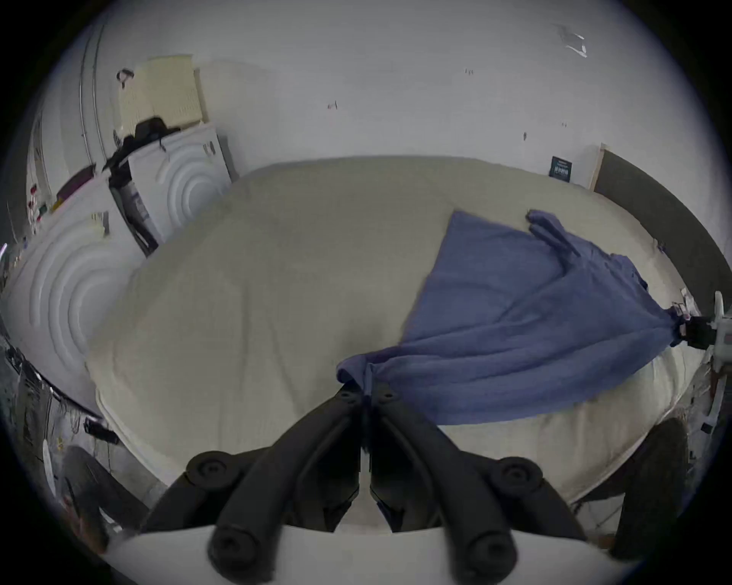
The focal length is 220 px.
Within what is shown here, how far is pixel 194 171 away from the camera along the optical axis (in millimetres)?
643

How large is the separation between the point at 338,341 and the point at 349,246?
0.17m

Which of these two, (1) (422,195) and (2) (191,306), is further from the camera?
(1) (422,195)

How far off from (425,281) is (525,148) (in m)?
1.19

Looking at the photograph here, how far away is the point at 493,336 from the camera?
199 millimetres

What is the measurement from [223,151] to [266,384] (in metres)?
1.36

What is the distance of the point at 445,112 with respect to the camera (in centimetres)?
73.7

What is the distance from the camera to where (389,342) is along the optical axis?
22.0cm

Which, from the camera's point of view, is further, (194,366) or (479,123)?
(479,123)

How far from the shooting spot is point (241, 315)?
0.26m

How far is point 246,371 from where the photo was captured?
0.679 ft

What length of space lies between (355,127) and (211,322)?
1.03m

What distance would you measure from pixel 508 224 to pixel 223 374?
0.54 metres

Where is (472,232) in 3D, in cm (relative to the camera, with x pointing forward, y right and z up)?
(34.5, 18.8, 10.8)

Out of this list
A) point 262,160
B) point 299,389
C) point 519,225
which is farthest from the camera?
point 262,160

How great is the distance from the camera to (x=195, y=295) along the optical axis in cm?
28.7

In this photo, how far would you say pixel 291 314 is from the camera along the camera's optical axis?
0.25m

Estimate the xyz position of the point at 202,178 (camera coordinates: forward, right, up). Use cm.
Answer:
(70.2, -74.3, 52.2)

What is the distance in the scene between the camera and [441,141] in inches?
33.33

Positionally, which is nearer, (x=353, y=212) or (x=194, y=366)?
(x=194, y=366)

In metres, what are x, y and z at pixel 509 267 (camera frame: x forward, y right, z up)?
(0.276, 0.213, 0.038)

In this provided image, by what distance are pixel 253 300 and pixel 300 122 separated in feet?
3.37

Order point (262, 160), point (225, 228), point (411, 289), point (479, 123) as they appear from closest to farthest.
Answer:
1. point (411, 289)
2. point (225, 228)
3. point (479, 123)
4. point (262, 160)
